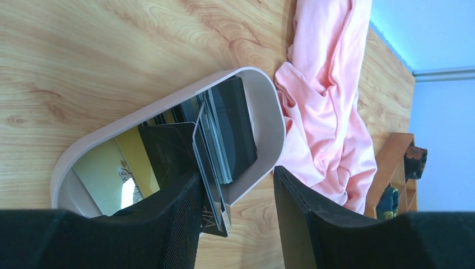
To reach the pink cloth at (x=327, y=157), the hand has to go right.
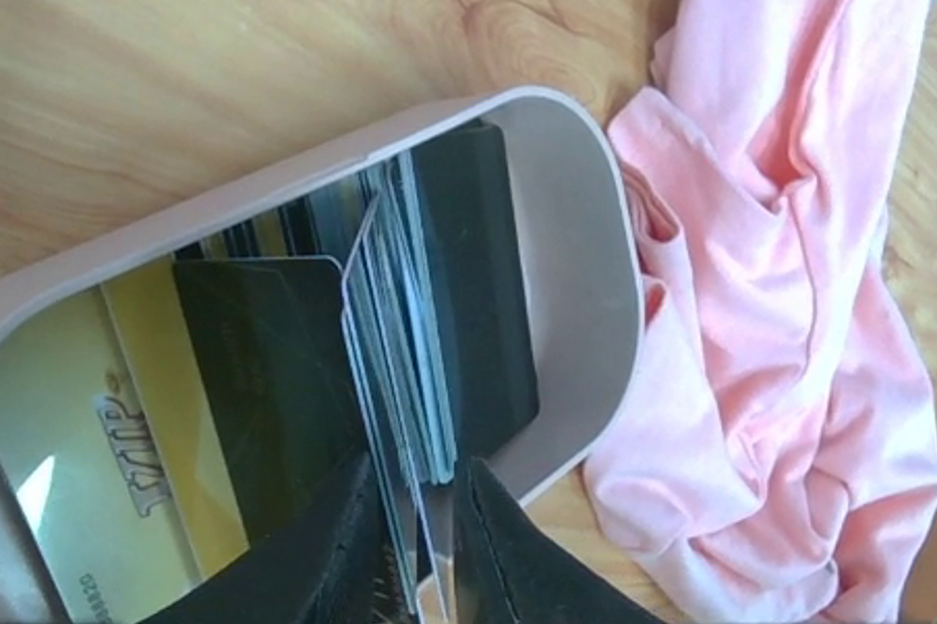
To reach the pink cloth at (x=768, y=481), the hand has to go right.
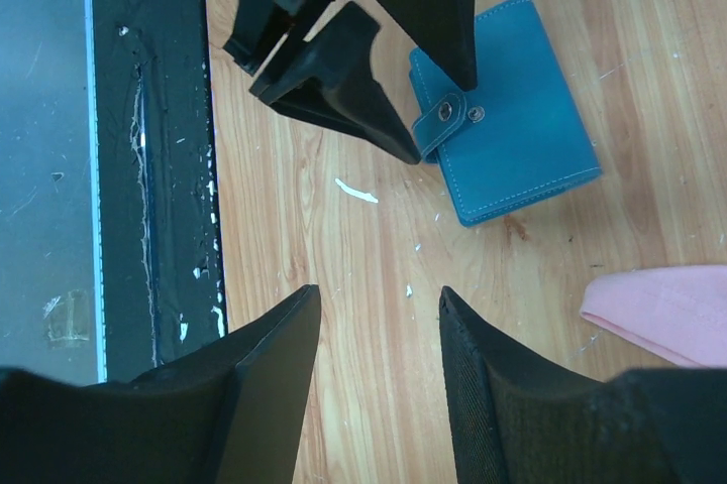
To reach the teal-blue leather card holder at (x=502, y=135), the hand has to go right.
